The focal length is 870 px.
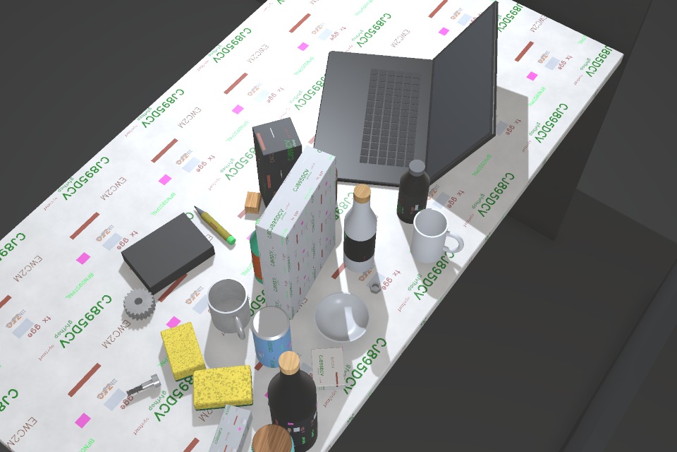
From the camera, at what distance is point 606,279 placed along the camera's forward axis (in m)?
2.60

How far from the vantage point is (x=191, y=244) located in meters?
1.68

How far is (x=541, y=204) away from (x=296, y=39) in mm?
967

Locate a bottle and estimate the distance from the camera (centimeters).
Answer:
[360,232], 157.0 centimeters

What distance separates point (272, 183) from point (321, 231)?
5.94 inches

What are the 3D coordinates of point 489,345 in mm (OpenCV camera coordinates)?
(430, 340, 2485)

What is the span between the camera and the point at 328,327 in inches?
63.81

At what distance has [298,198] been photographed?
143.4 cm

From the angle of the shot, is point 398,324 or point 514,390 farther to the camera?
point 514,390

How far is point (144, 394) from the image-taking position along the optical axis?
1551mm

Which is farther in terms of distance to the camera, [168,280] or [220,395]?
[168,280]

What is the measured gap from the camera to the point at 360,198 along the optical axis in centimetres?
150.6

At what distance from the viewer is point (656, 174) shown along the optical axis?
2818 millimetres

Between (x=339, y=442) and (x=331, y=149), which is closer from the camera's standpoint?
(x=331, y=149)

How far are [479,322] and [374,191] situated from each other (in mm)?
875

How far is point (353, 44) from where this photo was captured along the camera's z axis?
201.8cm

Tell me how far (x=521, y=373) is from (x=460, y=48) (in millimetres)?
1004

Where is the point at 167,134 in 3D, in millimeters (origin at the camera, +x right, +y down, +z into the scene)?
(-366, -195, 1870)

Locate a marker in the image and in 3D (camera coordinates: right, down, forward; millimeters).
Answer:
(216, 226), at (-241, 1, 1726)
